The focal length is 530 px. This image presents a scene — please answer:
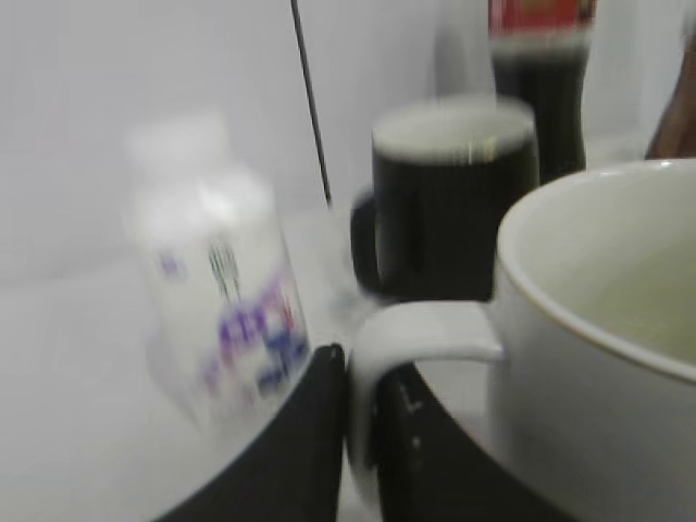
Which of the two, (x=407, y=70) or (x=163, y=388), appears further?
(x=407, y=70)

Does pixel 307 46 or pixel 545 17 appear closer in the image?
pixel 545 17

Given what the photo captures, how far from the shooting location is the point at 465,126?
29.2 cm

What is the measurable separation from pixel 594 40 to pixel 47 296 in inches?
17.58

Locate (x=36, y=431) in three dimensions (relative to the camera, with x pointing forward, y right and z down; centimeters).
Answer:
(24.6, -14.2, 8.6)

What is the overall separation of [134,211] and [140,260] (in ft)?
0.061

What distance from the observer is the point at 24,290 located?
36.6cm

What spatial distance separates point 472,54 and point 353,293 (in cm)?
21.7

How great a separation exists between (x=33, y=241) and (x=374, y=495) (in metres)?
0.344

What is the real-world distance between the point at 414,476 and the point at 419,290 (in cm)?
19.8

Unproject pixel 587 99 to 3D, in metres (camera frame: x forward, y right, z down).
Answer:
(0.453, 0.201, -0.120)

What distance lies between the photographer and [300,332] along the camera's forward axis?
226 mm

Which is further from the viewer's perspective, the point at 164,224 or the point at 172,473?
the point at 172,473

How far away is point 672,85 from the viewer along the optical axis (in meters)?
0.474

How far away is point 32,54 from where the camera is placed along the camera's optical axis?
12.70 inches

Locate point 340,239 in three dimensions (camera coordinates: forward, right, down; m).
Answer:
(0.366, -0.005, -0.002)

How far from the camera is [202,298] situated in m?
0.200

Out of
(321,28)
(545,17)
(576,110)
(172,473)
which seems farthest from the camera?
(321,28)

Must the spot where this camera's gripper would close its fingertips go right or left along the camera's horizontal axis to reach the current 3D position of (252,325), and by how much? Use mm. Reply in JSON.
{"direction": "left", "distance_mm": 40}

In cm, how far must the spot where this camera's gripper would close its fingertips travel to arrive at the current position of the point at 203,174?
10.8

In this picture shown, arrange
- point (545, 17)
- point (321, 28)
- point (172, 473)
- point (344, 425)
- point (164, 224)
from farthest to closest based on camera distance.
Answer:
1. point (321, 28)
2. point (545, 17)
3. point (172, 473)
4. point (164, 224)
5. point (344, 425)

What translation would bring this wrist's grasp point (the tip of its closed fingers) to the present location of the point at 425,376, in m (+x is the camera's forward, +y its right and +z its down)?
(0.120, 0.032, 0.028)

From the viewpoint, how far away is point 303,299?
0.308 m

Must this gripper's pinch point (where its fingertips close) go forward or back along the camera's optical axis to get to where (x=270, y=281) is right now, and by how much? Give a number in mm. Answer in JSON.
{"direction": "forward", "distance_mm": 89}

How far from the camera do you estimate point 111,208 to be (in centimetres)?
37.3

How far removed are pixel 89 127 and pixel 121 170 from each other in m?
0.033

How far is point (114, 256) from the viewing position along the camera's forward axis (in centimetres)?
38.6
